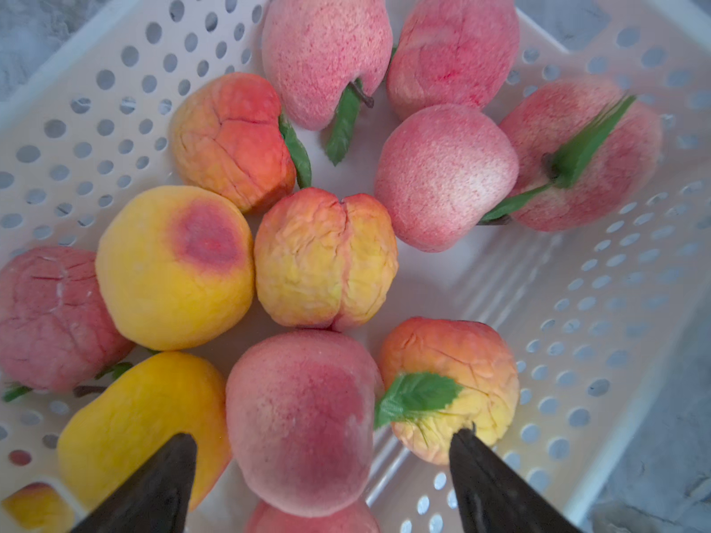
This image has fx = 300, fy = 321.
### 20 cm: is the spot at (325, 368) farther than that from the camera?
No

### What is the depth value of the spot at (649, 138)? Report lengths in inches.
Approx. 5.9 in

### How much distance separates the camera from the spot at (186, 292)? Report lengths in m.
Approx. 0.109 m

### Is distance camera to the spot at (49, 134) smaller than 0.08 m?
No

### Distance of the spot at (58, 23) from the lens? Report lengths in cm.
Approx. 18.3 cm

